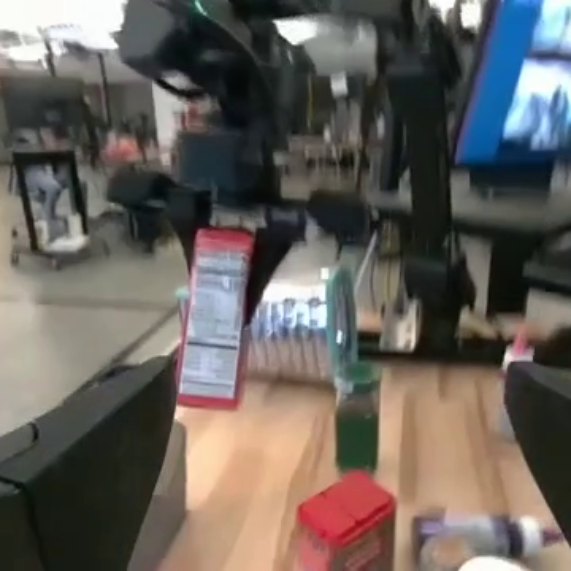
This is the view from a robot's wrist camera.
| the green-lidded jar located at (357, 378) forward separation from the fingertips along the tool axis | 0.35 m. |
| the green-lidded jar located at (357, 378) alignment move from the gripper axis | 0.05 m to the right and 0.20 m down. |
